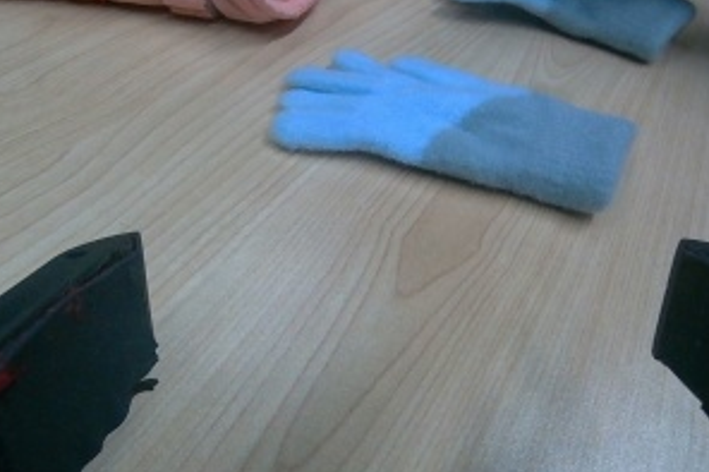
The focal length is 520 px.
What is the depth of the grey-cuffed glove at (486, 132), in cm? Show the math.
Physical size ~ 13.4 cm
Edges: (285, 88), (622, 162)
Apparent size = sqrt((622 - 285)**2 + (162 - 88)**2) = 345 px
Depth = focal length * physical size / apparent size = 520 * 13.4 / 345 = 20.2 cm
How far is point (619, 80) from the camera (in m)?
0.255
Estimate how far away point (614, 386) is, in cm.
13.7
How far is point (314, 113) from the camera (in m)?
0.200
